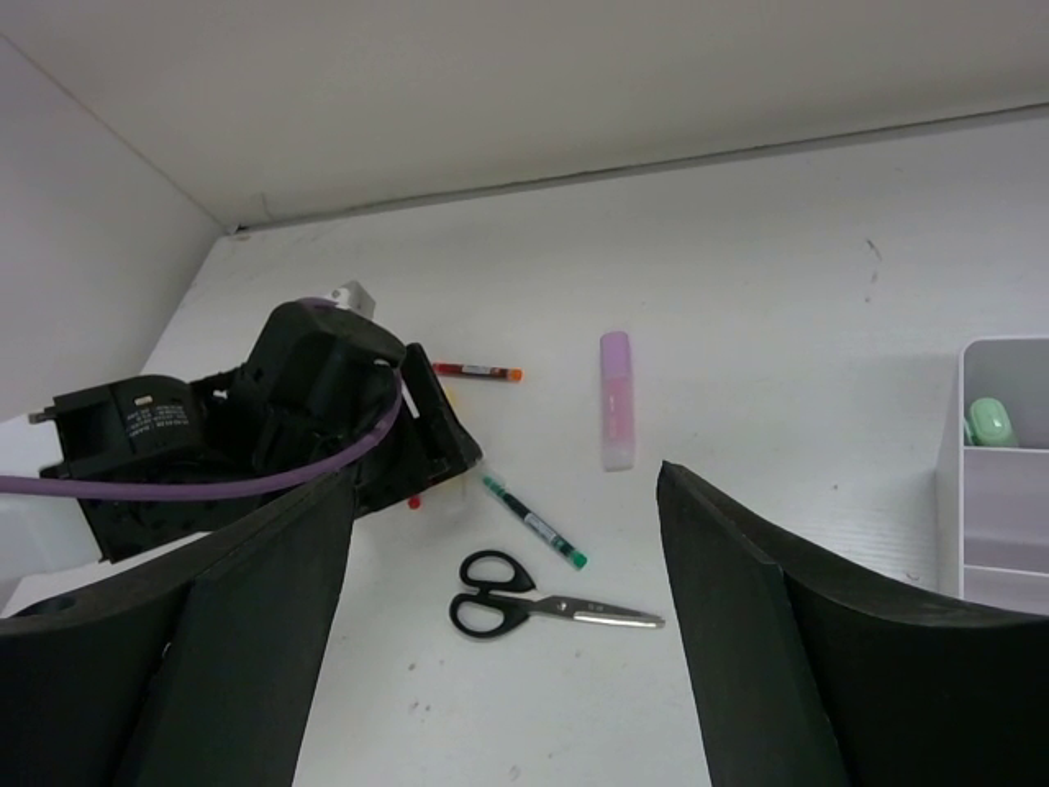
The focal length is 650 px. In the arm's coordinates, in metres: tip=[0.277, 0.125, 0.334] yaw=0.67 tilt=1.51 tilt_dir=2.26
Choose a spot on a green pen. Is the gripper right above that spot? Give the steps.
Green pen: at (522, 512)
Where the gripper would land: (725, 716)
Gap right in the image ≈ -0.125 m
Gap up in the image ≈ 0.153 m
Image right, in the arm's axes = (cos(yaw), sin(yaw)) = (cos(0.67), sin(0.67)) = (0.784, 0.621)
Image up, in the arm's axes = (-sin(yaw), cos(yaw)) = (-0.621, 0.784)
Move = gap right * image right + gap up * image up = -0.125 * (0.784, 0.621) + 0.153 * (-0.621, 0.784) = (-0.193, 0.042) m
Goal = tip + move = (0.277, 0.125) + (-0.193, 0.042) = (0.084, 0.167) m
Length of the move = sqrt((-0.193)^2 + 0.042^2) = 0.198 m
Lined up (within 0.02 m)? 0.198 >= 0.02, so no
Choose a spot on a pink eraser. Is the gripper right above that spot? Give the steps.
Pink eraser: at (617, 369)
Where the gripper would land: (725, 716)
Gap right in the image ≈ -0.035 m
Gap up in the image ≈ 0.255 m
Image right, in the arm's axes = (cos(yaw), sin(yaw)) = (cos(0.67), sin(0.67)) = (0.784, 0.621)
Image up, in the arm's axes = (-sin(yaw), cos(yaw)) = (-0.621, 0.784)
Move = gap right * image right + gap up * image up = -0.035 * (0.784, 0.621) + 0.255 * (-0.621, 0.784) = (-0.186, 0.178) m
Goal = tip + move = (0.277, 0.125) + (-0.186, 0.178) = (0.091, 0.303) m
Length of the move = sqrt((-0.186)^2 + 0.178^2) = 0.257 m
Lined up (within 0.02 m)? 0.257 >= 0.02, so no
